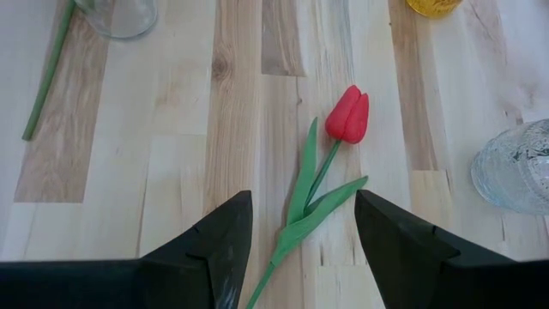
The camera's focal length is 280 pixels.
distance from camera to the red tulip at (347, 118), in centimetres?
around 21.6 centimetres
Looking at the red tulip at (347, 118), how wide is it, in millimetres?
around 30 millimetres
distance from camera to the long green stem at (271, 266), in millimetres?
around 208 millimetres
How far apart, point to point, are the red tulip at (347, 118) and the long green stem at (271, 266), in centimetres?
around 12.8 centimetres
